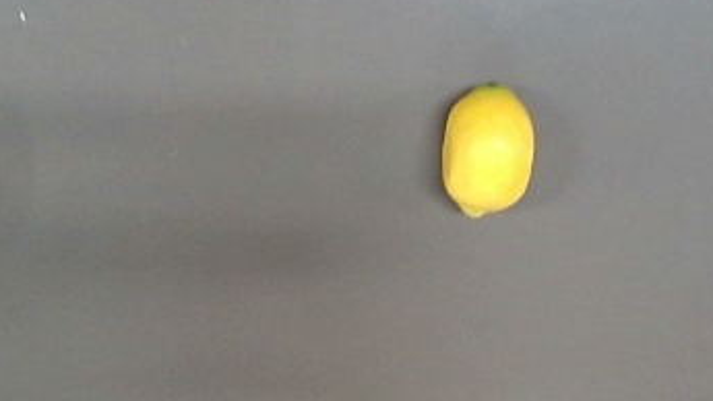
Query: How wide is the lemon from the gripper's point of view? Reply in plain English.
Result: About 61 millimeters, judging by the image.
Query: Along whichever side is longest, how long is the lemon? Reply in plain English.
Result: Roughly 87 millimeters.
Query: Range to the lemon? Reply in plain English.
Result: Around 531 millimeters.
